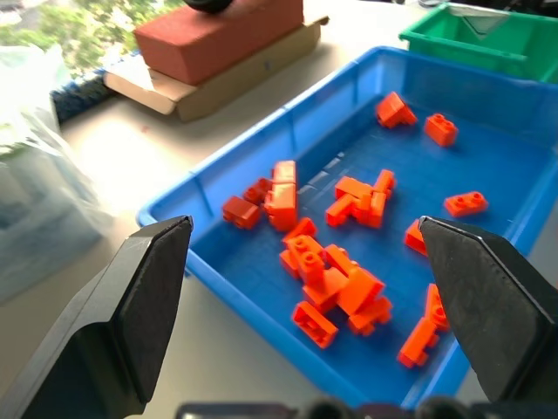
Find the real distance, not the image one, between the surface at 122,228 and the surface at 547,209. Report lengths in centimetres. 33.1
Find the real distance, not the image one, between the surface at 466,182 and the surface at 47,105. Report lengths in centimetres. 43.0
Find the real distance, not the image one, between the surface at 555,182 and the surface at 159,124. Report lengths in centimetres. 40.9
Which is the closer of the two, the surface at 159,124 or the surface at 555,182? surface at 555,182
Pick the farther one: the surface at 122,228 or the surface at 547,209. surface at 122,228
